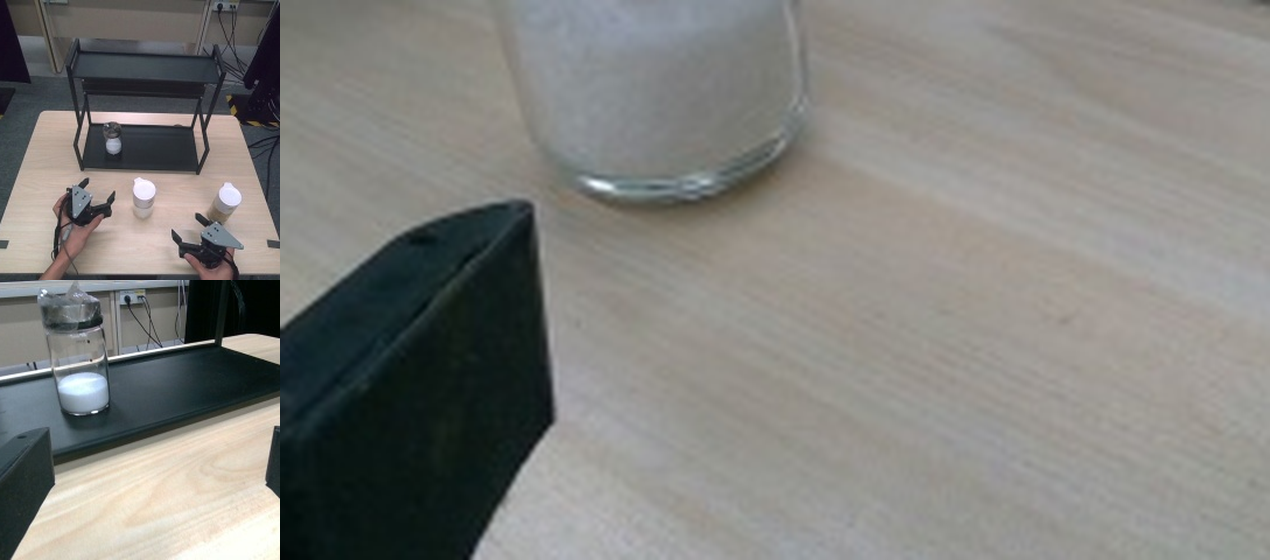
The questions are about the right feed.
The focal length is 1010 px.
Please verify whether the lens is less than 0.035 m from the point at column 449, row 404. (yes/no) No
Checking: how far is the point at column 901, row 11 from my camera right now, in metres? 0.262 m
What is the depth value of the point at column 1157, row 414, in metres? 0.159 m
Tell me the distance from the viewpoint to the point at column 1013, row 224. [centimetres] 19.6 cm
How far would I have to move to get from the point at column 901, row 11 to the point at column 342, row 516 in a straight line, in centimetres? 22.2 cm
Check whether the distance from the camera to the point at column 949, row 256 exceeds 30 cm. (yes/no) No
